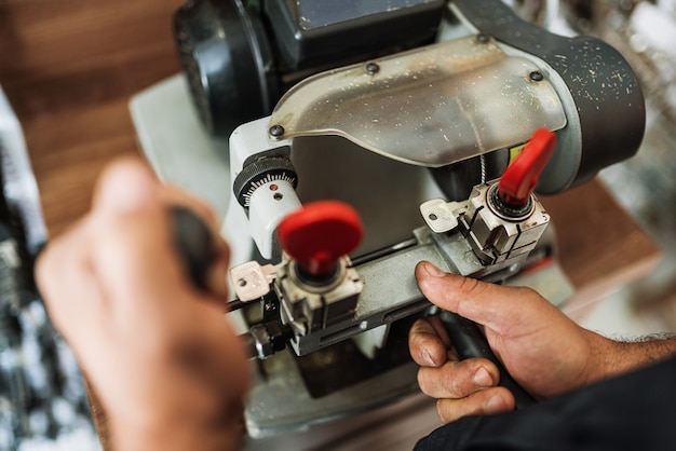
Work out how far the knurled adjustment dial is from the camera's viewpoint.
0.558 m.
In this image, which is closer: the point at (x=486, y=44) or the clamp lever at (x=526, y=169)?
The clamp lever at (x=526, y=169).
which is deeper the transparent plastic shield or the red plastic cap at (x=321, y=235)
The transparent plastic shield.
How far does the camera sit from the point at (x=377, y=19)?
0.613 m.
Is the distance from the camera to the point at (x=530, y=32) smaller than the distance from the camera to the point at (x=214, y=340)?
No.
